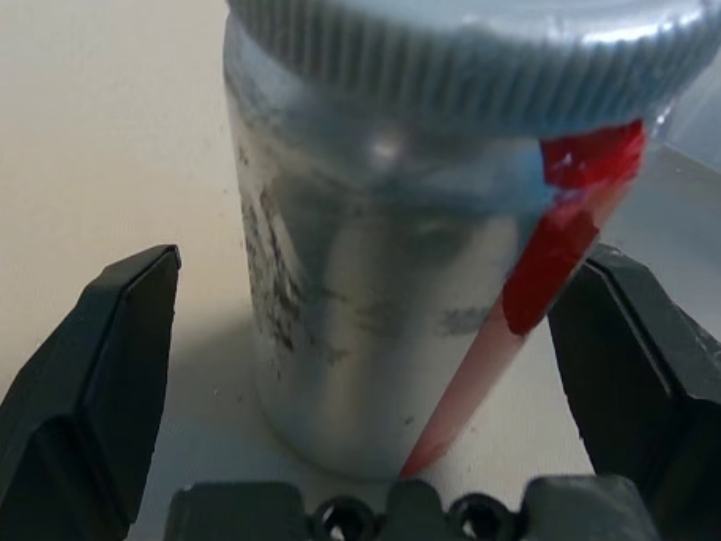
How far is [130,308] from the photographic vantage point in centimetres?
9.5

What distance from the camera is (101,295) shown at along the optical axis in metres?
0.094

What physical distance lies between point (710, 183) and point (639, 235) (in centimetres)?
3.4

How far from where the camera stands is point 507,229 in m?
0.068

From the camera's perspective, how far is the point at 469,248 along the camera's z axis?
0.070 metres

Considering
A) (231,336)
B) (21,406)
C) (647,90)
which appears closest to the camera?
(647,90)

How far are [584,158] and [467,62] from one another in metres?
0.018

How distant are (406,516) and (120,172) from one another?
14.7 centimetres

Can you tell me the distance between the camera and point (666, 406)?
0.083 meters

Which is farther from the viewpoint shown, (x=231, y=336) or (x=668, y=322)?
(x=231, y=336)

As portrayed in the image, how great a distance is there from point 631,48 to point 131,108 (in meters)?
0.172

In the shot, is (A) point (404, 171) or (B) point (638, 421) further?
(B) point (638, 421)

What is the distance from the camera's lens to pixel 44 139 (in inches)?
7.08

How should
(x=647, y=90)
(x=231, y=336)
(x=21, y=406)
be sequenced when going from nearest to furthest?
(x=647, y=90) < (x=21, y=406) < (x=231, y=336)

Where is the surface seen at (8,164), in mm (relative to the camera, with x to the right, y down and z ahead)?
(-103, -31, 173)

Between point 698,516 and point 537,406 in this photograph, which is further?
point 537,406

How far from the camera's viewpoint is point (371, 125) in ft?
0.199

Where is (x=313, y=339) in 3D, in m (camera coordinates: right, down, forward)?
(-0.007, 0.010, 0.095)

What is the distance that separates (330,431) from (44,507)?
56 mm

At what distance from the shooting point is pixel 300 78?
0.059m

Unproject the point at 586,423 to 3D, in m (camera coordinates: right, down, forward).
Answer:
(0.036, 0.024, 0.104)

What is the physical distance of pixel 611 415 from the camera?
96 mm

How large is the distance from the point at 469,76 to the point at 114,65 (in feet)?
0.599
